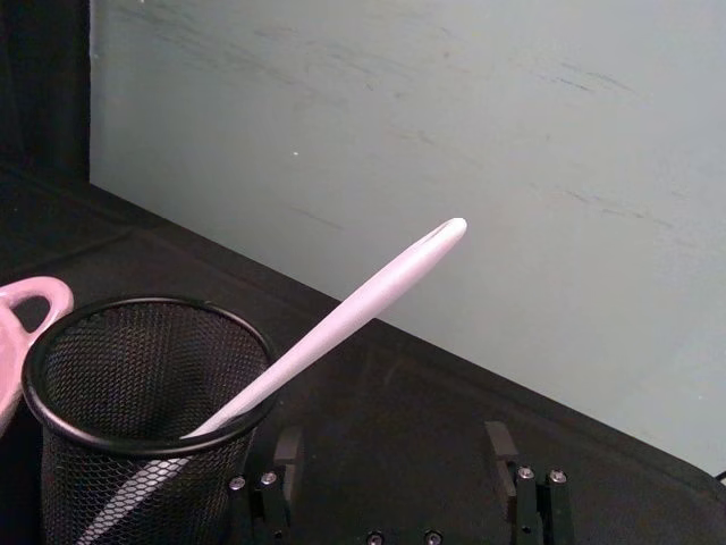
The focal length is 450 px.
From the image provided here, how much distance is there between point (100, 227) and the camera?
420 mm

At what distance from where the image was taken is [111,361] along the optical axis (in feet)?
0.63

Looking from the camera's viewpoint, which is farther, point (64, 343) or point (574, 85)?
point (574, 85)

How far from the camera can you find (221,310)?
0.21m

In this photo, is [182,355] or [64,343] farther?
[182,355]

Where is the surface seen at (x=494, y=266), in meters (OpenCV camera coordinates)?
(0.208, -0.011, 0.707)

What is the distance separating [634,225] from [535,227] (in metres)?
0.13

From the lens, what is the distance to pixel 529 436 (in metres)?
0.36

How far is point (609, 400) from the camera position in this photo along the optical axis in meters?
0.73

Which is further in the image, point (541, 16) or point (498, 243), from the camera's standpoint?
point (498, 243)

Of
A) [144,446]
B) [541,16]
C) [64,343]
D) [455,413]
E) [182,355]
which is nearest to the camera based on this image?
[144,446]

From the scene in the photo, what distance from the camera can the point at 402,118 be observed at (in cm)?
66.8

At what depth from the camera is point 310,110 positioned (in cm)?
70.6

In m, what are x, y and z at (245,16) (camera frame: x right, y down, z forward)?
(-0.180, -0.396, 0.684)

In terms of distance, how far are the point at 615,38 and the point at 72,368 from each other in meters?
0.67

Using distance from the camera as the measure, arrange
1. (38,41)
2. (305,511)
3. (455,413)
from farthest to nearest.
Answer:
1. (38,41)
2. (455,413)
3. (305,511)

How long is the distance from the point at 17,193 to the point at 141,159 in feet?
1.46

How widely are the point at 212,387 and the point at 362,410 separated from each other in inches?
5.67

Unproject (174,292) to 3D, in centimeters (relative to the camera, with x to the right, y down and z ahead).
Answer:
(-15.9, 1.6, 37.7)

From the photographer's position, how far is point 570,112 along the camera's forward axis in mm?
600

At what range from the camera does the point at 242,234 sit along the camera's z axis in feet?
2.73

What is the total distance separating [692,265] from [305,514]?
63.6 cm

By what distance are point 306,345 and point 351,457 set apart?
0.17m
